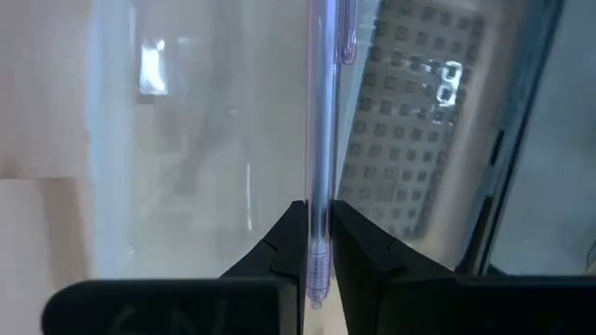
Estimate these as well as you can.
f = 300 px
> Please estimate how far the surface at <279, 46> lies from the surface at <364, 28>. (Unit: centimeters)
5.9 centimeters
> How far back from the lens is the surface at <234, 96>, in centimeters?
18.8 centimeters
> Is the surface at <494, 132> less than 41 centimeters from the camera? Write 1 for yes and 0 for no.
1
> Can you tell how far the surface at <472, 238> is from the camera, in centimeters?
29.4 centimeters
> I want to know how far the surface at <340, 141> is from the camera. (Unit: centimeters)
21.8 centimeters
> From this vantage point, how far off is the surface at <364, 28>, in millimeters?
199 millimeters
